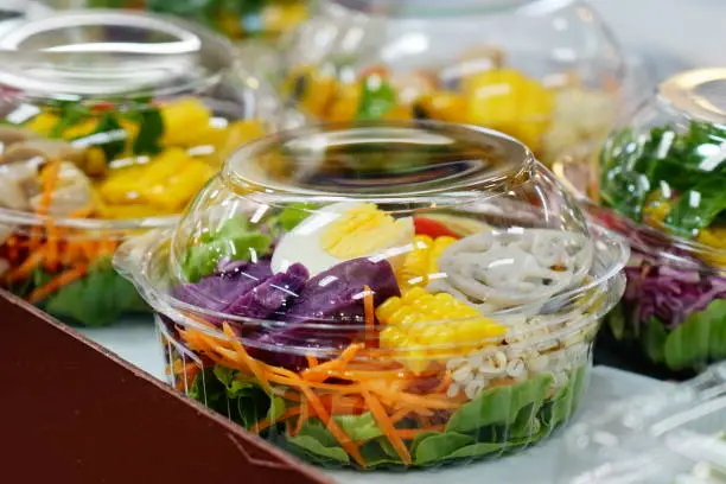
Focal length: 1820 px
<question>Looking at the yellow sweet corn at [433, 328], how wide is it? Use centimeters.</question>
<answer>2.4 cm.</answer>
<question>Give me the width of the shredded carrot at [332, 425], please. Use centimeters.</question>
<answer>0.3 cm.</answer>
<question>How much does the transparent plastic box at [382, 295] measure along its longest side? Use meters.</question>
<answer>0.168 m.</answer>
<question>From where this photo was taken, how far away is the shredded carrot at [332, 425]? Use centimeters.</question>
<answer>59.7 cm.</answer>
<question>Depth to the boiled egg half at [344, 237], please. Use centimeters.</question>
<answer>61.7 cm.</answer>
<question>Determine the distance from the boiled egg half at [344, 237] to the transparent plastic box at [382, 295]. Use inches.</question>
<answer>1.1 in.</answer>
